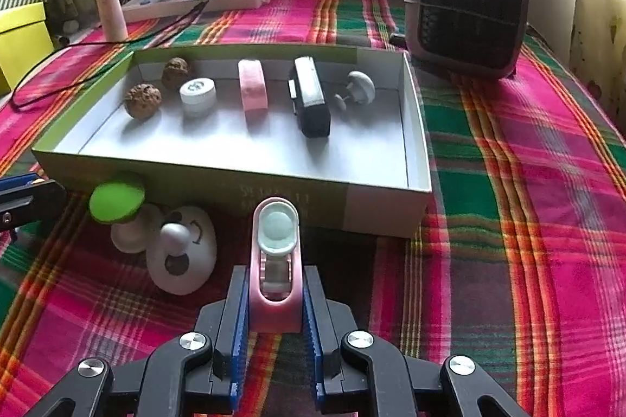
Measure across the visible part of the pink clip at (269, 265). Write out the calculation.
True size ~ 1.8 cm
Opposite edges: (250, 265), (301, 265)
Apparent size = 301 - 250 = 51 px
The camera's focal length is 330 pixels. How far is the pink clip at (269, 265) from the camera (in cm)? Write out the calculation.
Depth = focal length * true size / apparent size = 330 * 1.8 / 51 = 11.6 cm
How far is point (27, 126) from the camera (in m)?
0.287
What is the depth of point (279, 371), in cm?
12.4
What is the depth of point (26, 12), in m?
0.369
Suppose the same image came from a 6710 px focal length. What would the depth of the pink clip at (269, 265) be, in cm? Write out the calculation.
Depth = focal length * true size / apparent size = 6710 * 1.8 / 51 = 236.8 cm
